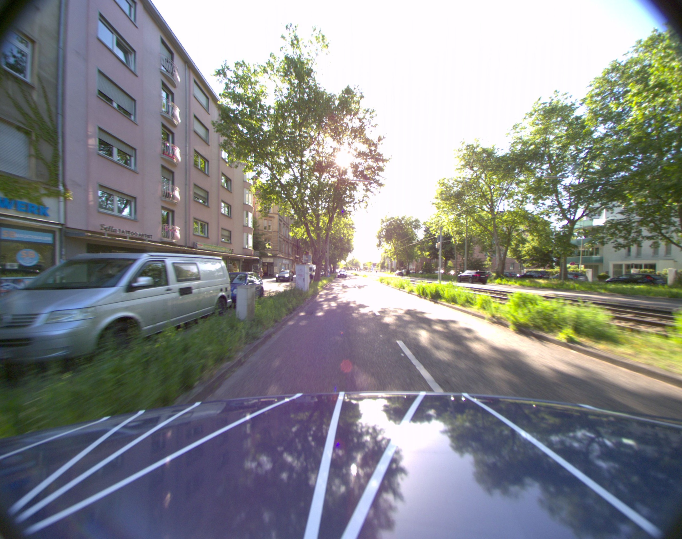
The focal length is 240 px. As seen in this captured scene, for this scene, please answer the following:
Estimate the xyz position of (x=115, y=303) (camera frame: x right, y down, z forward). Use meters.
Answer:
(-3.87, 0.53, 4.09)

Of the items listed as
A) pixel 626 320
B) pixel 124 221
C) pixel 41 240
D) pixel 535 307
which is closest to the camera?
pixel 535 307

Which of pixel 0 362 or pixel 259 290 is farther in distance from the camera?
pixel 259 290

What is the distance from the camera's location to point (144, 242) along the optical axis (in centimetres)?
1480

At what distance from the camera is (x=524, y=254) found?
161 feet

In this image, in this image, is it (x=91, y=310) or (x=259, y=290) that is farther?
(x=259, y=290)

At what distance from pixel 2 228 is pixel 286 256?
45988 millimetres

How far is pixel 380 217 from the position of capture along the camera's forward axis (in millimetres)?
78826

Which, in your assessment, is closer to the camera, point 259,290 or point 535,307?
point 535,307

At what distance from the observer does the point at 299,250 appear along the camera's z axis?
71.0 meters

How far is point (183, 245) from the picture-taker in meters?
18.4

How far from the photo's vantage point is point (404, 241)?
69.5 metres

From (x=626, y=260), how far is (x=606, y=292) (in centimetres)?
2496

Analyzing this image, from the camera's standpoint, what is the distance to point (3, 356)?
10.3 ft

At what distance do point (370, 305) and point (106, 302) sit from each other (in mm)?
8657

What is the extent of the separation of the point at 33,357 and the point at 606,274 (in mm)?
50904

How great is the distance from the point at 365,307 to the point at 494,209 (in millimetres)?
30261

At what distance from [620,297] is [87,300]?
2427 cm

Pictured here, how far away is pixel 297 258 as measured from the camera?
6348cm

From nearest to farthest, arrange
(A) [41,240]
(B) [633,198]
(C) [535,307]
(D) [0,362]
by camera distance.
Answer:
(D) [0,362]
(C) [535,307]
(A) [41,240]
(B) [633,198]

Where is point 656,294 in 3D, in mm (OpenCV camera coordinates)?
(19394, 1385, 14784)

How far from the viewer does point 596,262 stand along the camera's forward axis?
38.2 meters

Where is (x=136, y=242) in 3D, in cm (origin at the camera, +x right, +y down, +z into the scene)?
(-1223, -177, 1422)
